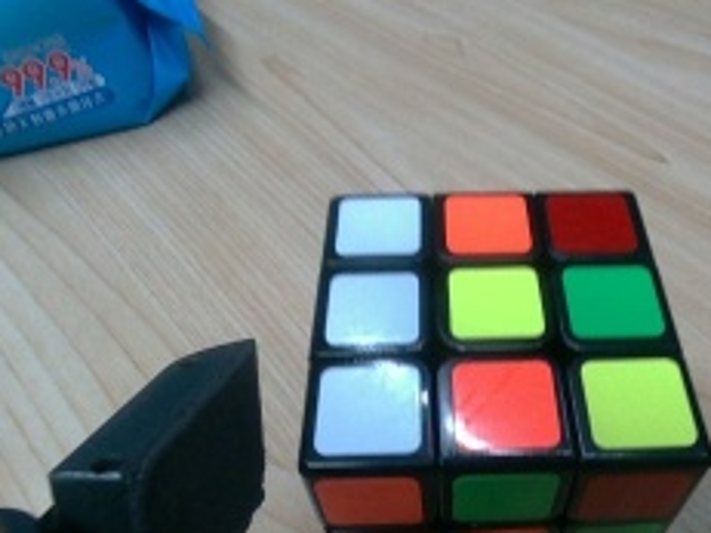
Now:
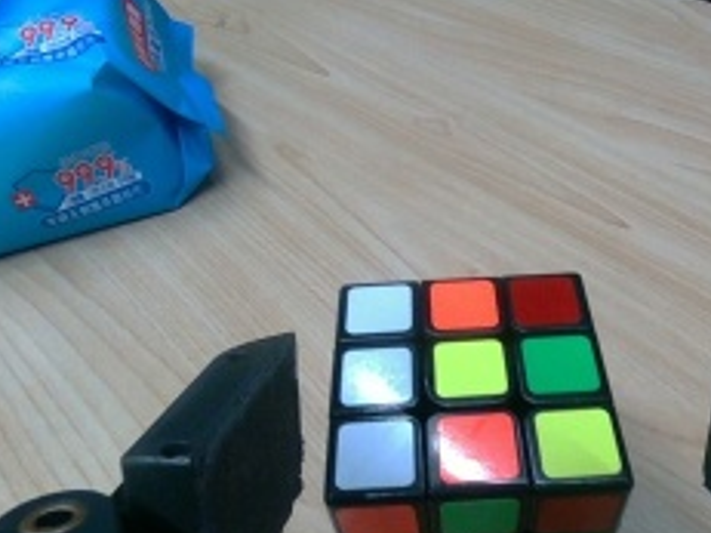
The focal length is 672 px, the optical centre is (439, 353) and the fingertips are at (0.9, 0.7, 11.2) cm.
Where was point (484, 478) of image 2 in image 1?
[513, 446]
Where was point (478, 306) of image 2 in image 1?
[506, 227]
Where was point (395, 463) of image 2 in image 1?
[395, 422]
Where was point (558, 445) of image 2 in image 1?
[611, 404]
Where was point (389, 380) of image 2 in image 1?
[389, 315]
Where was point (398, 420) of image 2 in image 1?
[400, 366]
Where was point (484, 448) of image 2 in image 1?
[514, 405]
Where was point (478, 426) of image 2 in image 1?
[506, 377]
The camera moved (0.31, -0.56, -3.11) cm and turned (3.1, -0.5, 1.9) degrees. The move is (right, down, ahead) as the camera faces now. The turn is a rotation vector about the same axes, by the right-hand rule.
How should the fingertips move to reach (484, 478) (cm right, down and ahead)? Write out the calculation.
In image 1: (513, 446)
Lens distortion: small
Without the rotation = (513, 446) rotated by (-3.1, 0.5, -1.9) degrees = (523, 481)
Shift in x = 523 - 484 = 39 px
Pixels from centre = 523 - 439 = 84 px
Depth = (focal length * move right - pixels from centre * move ahead) / shift = (672 * 0.31 - 84 * (-3.11)) / 39 = (208.32 - (-261.24)) / 39 = 469.56 / 39 = 12.0 cm
Right of the camera = (x - centre x) * depth / focal length = (484 - 439) * 12.0 / 672 = 0.8 cm
Down from the camera = (y - centre y) * depth / focal length = (478 - 353) * 12.0 / 672 = 2.2 cm
From the fingertips = (right, down, depth) - fingertips = (0.8, 2.2, 12.0) - (0.9, 0.7, 11.2) = (-0.1, 1.5, 0.8) cm
Between the fingers? maybe
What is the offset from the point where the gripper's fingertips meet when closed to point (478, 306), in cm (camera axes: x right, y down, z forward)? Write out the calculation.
In image 1: (506, 227)
Lens distortion: small
Without the rotation = (506, 227) rotated by (-3.1, 0.5, -1.9) degrees = (508, 262)
Shift in y = 262 - 306 = -44 px
Pixels from centre = 262 - 353 = -91 px
Depth = (focal length * move down - pixels from centre * move ahead) / shift = (672 * (-0.56) - (-91) * (-3.11)) / (-44) = (-376.32 - 283.01) / (-44) = -659.33 / (-44) = 15.0 cm
Right of the camera = (x - centre x) * depth / focal length = (478 - 439) * 15.0 / 672 = 0.9 cm
Down from the camera = (y - centre y) * depth / focal length = (306 - 353) * 15.0 / 672 = -1.0 cm
From the fingertips = (right, down, depth) - fingertips = (0.9, -1.0, 15.0) - (0.9, 0.7, 11.2) = (0.0, -1.7, 3.8) cm
Between the fingers? no
